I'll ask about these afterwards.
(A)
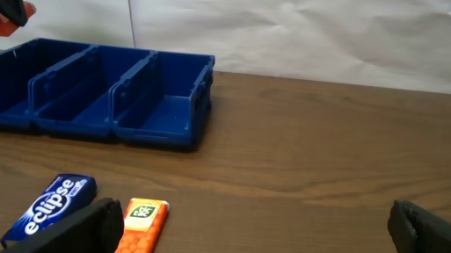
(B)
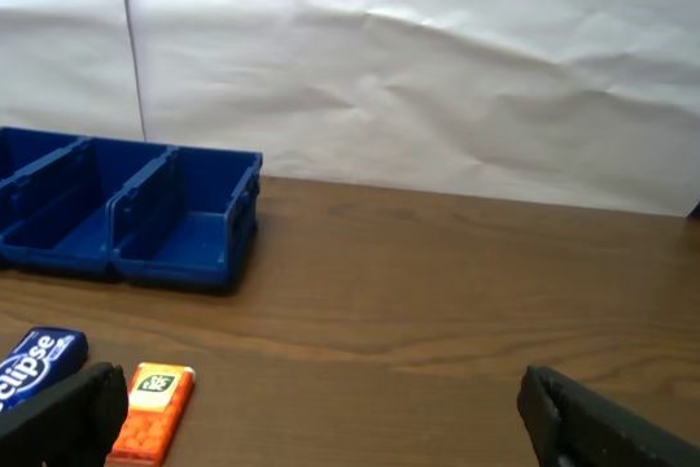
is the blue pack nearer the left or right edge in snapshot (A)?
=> left
